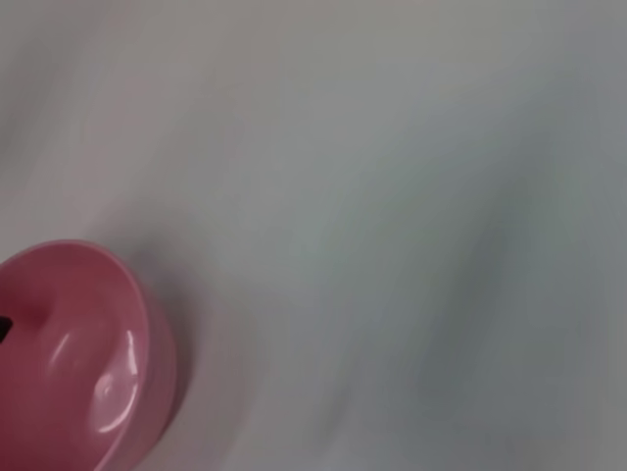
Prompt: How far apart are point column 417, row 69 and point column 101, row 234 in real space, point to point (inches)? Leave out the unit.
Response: 8.2

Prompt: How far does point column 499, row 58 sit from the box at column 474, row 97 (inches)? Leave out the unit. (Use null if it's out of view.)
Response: null

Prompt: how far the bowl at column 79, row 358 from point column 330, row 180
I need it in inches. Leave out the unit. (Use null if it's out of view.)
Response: 6.5

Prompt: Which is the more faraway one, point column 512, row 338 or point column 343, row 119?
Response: point column 343, row 119

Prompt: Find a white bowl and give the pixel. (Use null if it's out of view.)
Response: null

